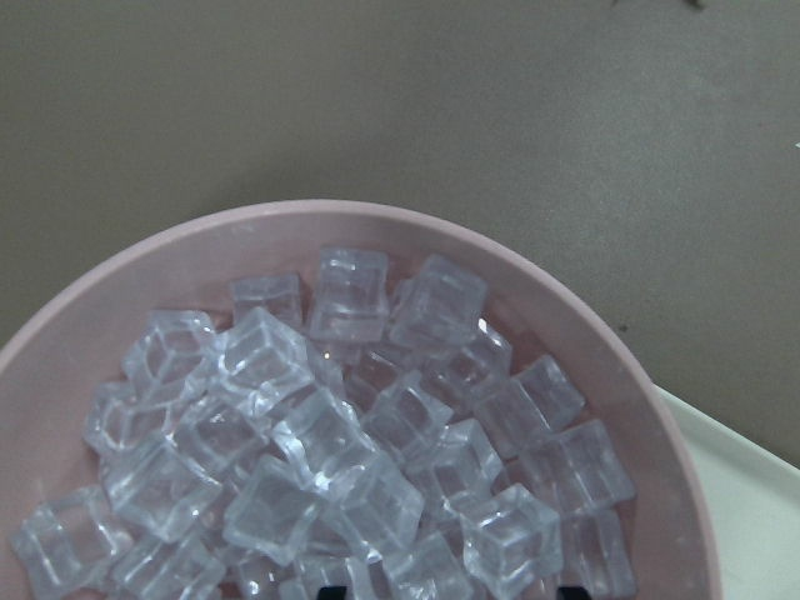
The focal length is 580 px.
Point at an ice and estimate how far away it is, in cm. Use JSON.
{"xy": [513, 536], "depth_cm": 17.6}
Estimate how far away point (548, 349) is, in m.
0.173
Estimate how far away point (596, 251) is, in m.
0.261
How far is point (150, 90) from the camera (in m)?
0.268
